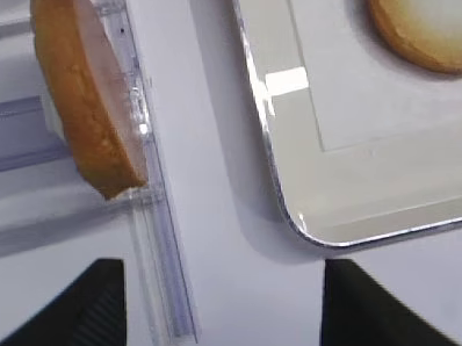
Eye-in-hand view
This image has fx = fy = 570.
The distance from the fingertips to the brown domed bun is 110 mm.
